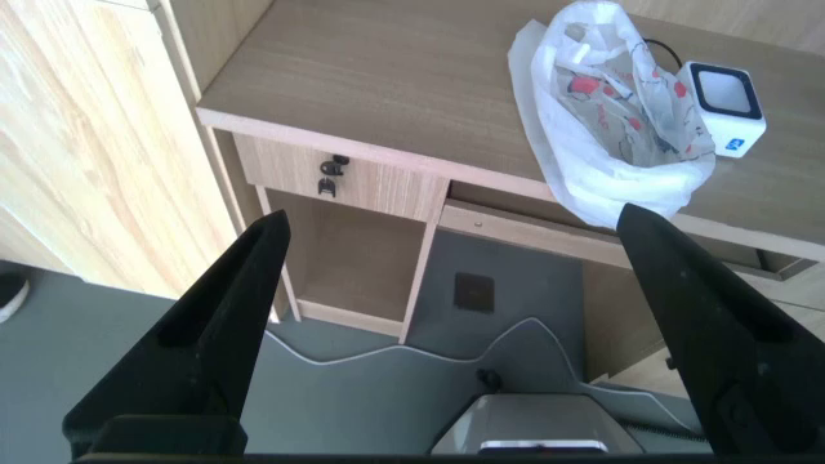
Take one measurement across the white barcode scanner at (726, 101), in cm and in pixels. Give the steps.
Actual size ≈ 13.0 cm
Endpoints: (708, 64), (749, 149)
Size in the image = √((749 - 708)² + (149 - 64)²) = 94 px
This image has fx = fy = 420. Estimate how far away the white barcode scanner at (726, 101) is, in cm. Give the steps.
Depth = focal length · actual size / size in the image = 420 · 13.0 / 94 = 58.1 cm
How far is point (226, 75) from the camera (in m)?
0.53
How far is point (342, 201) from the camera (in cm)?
61.1
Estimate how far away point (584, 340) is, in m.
1.17
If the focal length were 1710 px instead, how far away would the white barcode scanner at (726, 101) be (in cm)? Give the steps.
Depth = focal length · actual size / size in the image = 1710 · 13.0 / 94 = 236.5 cm
